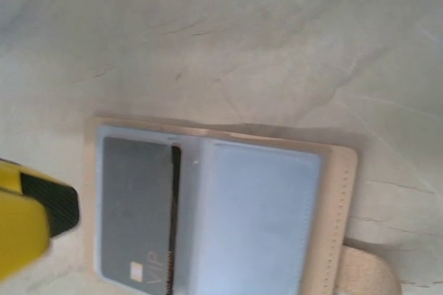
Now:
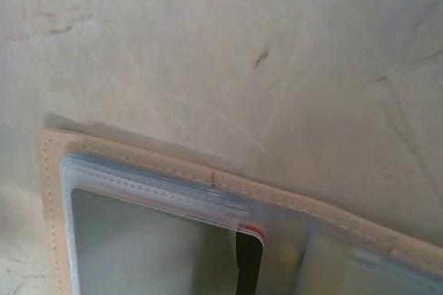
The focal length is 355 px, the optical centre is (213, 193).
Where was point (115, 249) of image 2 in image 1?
[116, 177]
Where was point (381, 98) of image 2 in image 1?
[219, 87]
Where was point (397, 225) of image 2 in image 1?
[233, 140]
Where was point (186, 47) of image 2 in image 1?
[151, 76]
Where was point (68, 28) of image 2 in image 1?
[104, 73]
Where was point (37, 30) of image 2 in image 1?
[90, 75]
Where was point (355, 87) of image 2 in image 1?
[210, 84]
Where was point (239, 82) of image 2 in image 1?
[171, 87]
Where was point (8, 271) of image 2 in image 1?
hidden
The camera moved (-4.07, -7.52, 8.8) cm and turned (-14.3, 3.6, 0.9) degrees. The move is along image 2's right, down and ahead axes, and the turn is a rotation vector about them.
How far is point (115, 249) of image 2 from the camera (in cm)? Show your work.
In image 1: (116, 177)
Lens distortion: small
Corrected for the turn = (116, 177) rotated by (14.3, -3.6, -0.9) degrees = (86, 86)
Parallax in y = 86 - 249 = -163 px
Pixels from centre = 86 - 193 = -107 px
Depth = (focal length * move down - pixels from centre * move ahead) / parallax = (355 * (-7.52) - (-107) * 8.8) / (-163) = (-2669.6 - (-941.6)) / (-163) = -1728 / (-163) = 10.6 cm
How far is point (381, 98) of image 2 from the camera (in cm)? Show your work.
In image 1: (219, 87)
Lens distortion: small
Corrected for the turn = (219, 87) rotated by (14.3, -3.6, -0.9) degrees = (193, -20)
Parallax in x = 193 - 381 = -188 px
Pixels from centre = 193 - 213 = -20 px
Depth = (focal length * move right - pixels from centre * move ahead) / parallax = (355 * (-4.07) - (-20) * 8.8) / (-188) = (-1444.85 - (-176)) / (-188) = -1268.85 / (-188) = 6.7 cm
